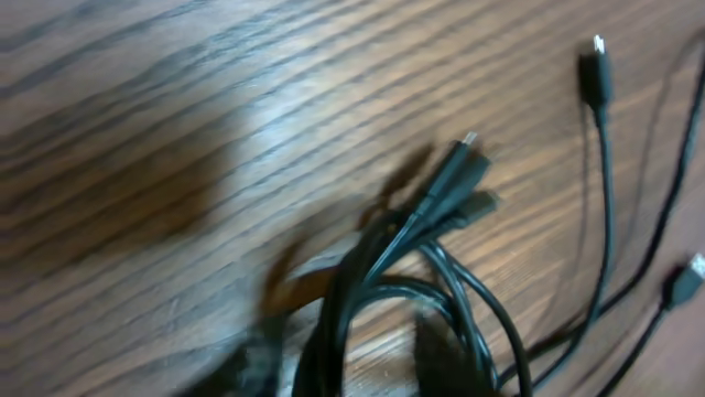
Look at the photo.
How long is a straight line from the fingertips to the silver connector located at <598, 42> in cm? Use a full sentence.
The straight-line distance between the gripper tips and the silver connector located at <598, 42> is 17.7 centimetres.
